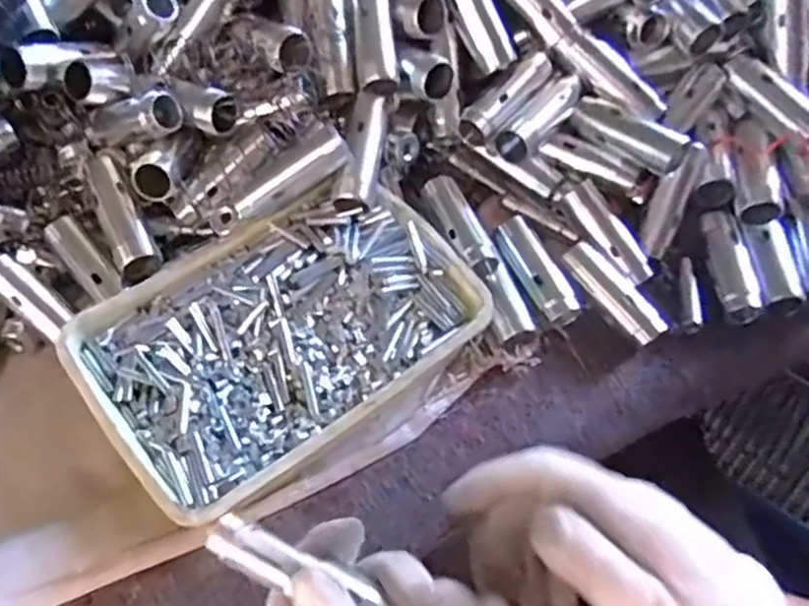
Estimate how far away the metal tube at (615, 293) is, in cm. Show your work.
Edges: (572, 246), (655, 339)
Real size ≈ 7.2 cm
Size in the image = sqrt((655 - 572)^2 + (339 - 246)^2) = 125 px
Focal length ≈ 700 px
Depth = focal length * real size / size in the image = 700 * 7.2 / 125 = 40.3 cm
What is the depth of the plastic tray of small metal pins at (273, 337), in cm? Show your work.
Edges: (111, 442), (456, 252)
Real size ≈ 21.5 cm
Size in the image = sqrt((456 - 111)^2 + (442 - 252)^2) = 394 px
Depth = focal length * real size / size in the image = 700 * 21.5 / 394 = 38.2 cm
